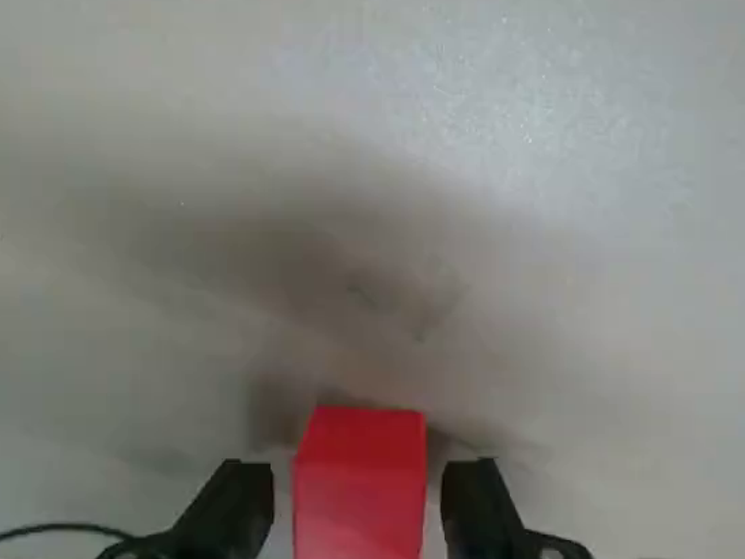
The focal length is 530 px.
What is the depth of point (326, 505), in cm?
13.4
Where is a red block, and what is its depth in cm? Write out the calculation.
Pixel: (360, 456)
Edges: (294, 489), (424, 497)
Apparent size = sqrt((424 - 294)^2 + (497 - 489)^2) = 130 px
Physical size ≈ 3.3 cm
Depth = focal length * physical size / apparent size = 530 * 3.3 / 130 = 13.5 cm
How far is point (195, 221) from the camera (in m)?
0.152
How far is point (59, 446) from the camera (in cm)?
17.1
